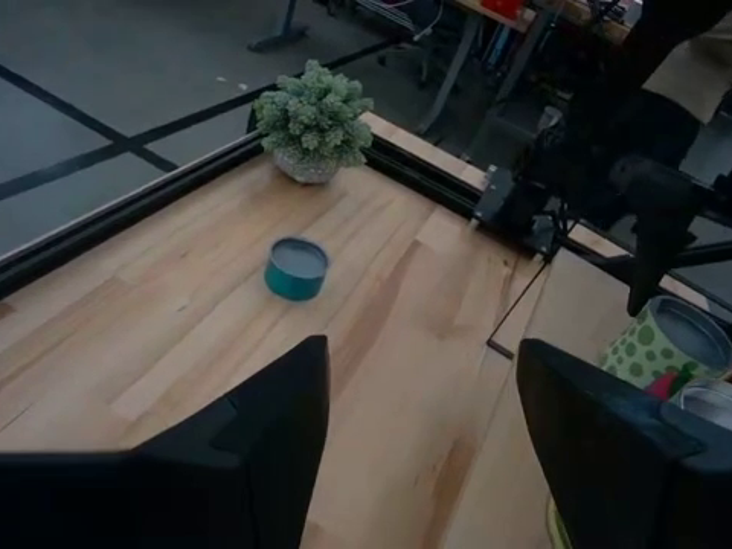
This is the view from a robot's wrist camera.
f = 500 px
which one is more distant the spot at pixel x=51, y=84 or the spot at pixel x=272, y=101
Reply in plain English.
The spot at pixel x=51, y=84, I'd say.
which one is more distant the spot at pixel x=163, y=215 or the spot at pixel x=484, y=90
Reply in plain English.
The spot at pixel x=484, y=90, I'd say.
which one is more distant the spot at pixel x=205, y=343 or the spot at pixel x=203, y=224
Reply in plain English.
The spot at pixel x=203, y=224, I'd say.
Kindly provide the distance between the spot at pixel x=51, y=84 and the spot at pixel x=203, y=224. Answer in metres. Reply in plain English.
Around 2.351 meters.
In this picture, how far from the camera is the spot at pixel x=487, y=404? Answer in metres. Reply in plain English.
It's roughly 0.494 meters from the lens.
